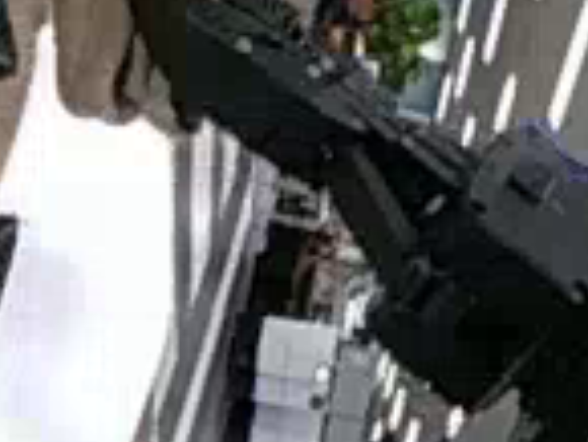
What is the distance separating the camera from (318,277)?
28.104 ft

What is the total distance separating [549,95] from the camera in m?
7.42

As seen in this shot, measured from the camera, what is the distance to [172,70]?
274 mm

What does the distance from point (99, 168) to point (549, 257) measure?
0.44 metres

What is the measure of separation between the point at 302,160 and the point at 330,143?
0.01 m

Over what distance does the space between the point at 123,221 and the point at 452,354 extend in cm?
49.8

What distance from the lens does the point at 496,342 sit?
24.4 cm

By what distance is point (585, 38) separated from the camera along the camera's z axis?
6.75 meters

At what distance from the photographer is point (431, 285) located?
24.0cm

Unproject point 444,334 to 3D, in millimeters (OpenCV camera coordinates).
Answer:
(42, 31, 247)

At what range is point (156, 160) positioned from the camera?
796 millimetres

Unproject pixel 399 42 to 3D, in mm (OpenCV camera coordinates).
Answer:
(1334, -2260, 10920)

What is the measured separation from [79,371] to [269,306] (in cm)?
787.0

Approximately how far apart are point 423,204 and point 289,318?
832.6 cm

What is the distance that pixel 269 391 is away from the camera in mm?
8469

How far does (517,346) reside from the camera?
24.1 cm

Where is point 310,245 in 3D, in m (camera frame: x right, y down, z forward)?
(0.163, 0.220, 8.544)
